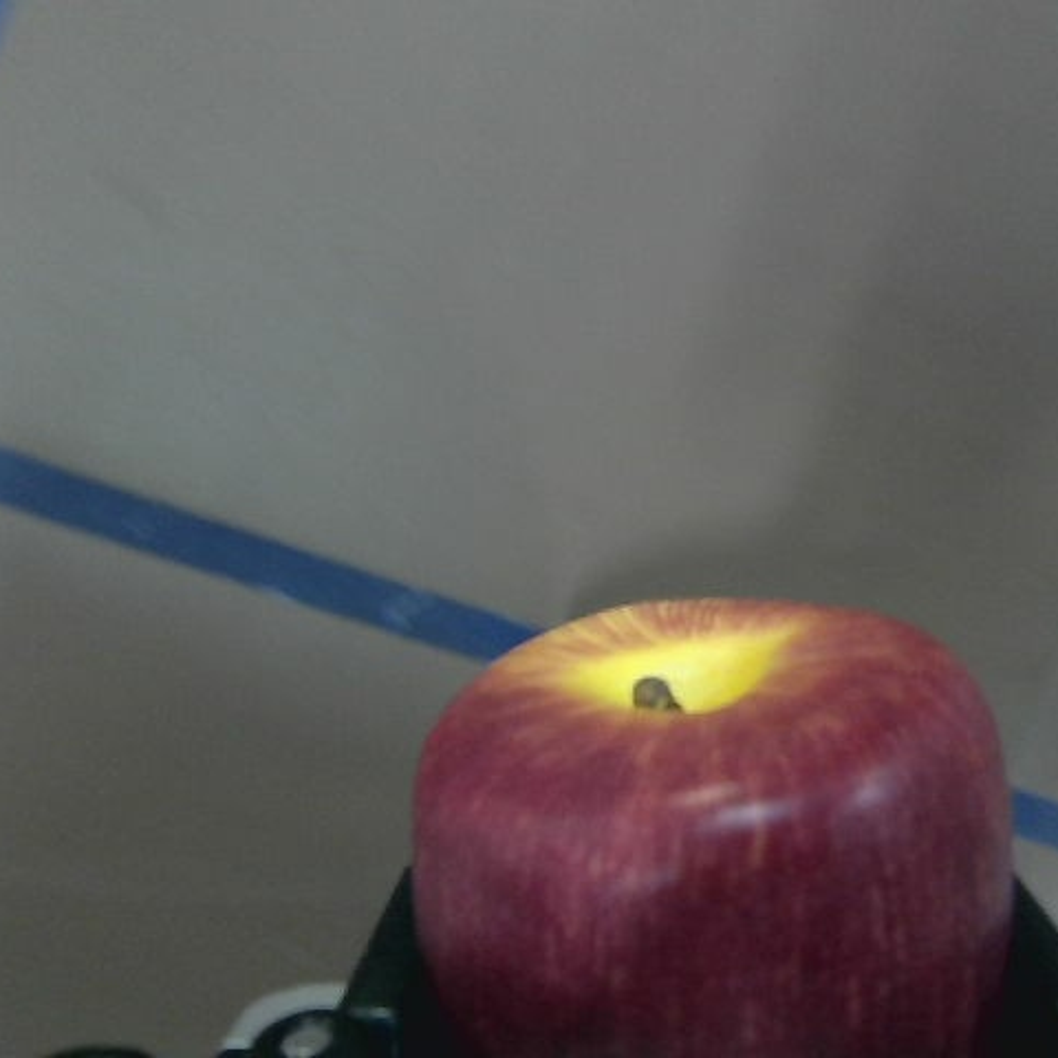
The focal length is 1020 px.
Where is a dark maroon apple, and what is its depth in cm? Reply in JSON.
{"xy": [715, 821], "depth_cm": 13.6}
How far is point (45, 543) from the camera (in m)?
0.182
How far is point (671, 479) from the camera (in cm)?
19.6
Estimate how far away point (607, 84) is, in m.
0.184
